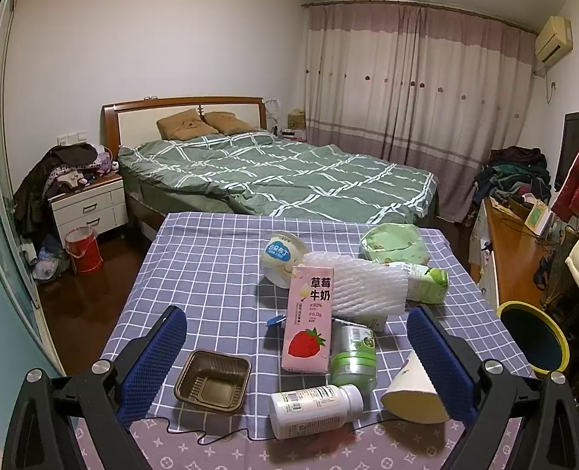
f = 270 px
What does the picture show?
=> A gripper's two dark jaws with blue pads reach over a cluttered checkered surface in a bedroom, with a bed and curtains behind.
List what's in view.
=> Bed, pillows, curtains, nightstand, red bucket, carton, cans, small tray, gripper jaws
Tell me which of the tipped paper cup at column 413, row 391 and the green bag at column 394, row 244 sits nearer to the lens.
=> the tipped paper cup
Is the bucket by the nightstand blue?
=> No, the bucket by the nightstand is red.
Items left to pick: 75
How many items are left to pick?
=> There are 75 items left to pick.
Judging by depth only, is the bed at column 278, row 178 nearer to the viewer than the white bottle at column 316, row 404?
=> no
